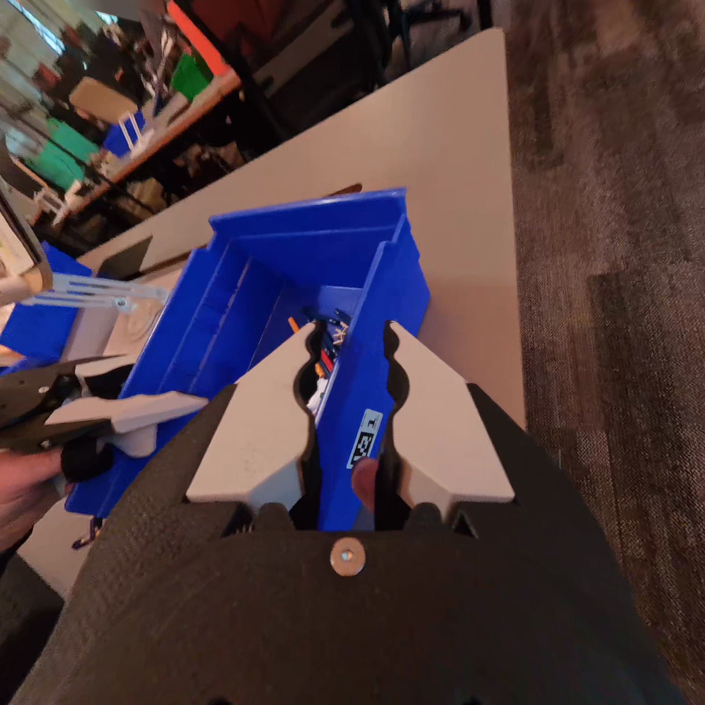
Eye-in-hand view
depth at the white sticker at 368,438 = 0.198 m
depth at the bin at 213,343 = 0.300 m
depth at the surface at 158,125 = 1.780 m
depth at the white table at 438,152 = 0.304 m
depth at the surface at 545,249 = 1.050 m
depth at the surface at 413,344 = 0.112 m
